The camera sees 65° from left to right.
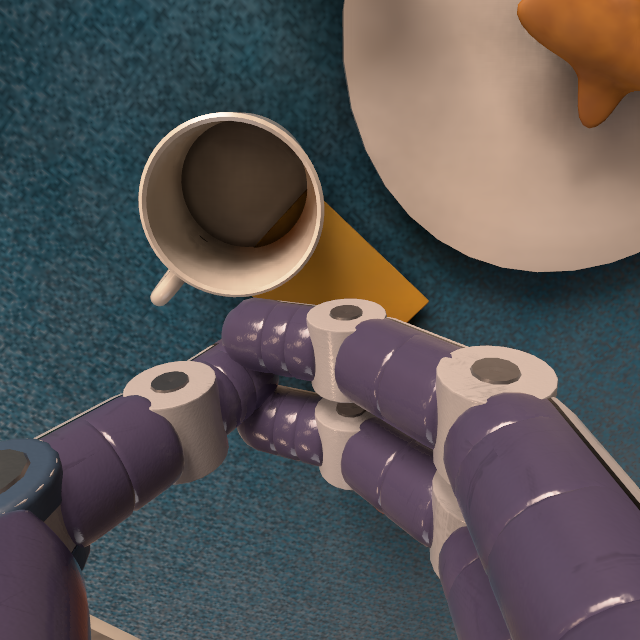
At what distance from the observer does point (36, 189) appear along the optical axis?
35.4 cm

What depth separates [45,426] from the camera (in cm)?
43.1

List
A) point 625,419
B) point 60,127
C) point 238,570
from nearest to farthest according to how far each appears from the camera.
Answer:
1. point 60,127
2. point 625,419
3. point 238,570

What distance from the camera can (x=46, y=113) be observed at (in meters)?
0.336

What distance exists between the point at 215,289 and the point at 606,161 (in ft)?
0.908

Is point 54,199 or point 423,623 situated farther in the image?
point 423,623

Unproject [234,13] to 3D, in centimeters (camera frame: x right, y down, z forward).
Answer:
(-5.4, -19.4, 32.0)

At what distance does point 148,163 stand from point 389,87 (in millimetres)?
159

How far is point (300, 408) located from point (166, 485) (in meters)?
0.033

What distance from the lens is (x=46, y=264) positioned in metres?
0.376

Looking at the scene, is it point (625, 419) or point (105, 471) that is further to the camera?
point (625, 419)

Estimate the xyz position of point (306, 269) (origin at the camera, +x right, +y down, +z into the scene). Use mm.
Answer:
(-10, -38, 380)

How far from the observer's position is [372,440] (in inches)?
3.98

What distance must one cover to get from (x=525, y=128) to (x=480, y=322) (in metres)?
0.154

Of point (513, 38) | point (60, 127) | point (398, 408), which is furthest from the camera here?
point (60, 127)

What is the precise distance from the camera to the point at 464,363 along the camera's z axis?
7.9 centimetres

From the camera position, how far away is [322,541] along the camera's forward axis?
50.4 cm

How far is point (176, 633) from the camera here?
1.783 feet

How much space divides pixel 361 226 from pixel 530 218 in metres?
0.120

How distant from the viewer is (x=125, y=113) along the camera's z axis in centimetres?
33.9

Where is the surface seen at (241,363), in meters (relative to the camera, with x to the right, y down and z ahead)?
(-0.017, 0.009, 0.110)

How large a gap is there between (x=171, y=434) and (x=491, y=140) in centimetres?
31.3
